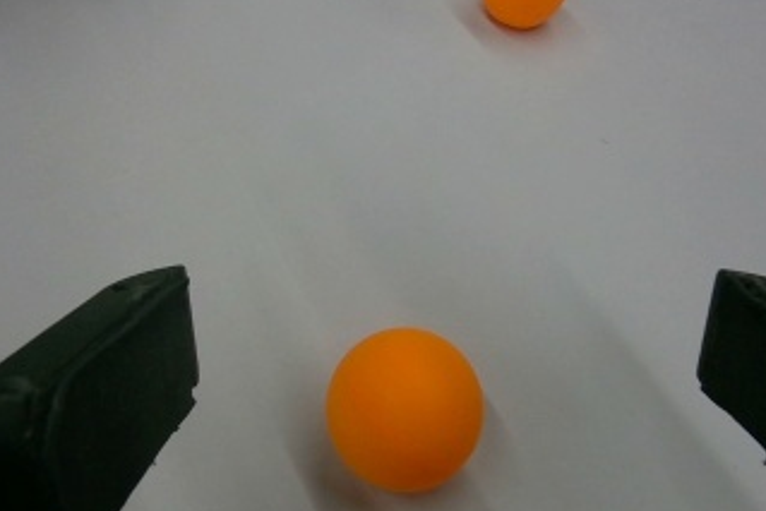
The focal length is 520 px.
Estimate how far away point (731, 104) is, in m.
0.237
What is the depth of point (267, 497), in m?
0.136
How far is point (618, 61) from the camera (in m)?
0.243
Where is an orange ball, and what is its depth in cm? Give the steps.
Position in the image: (404, 404)
Edge pixels: (404, 329), (404, 490)
Span in pixels = 490 - 329 = 161 px
Actual span ≈ 3.7 cm
Distance from the camera = focal length × actual span / span in pixels = 520 × 3.7 / 161 = 12.0 cm
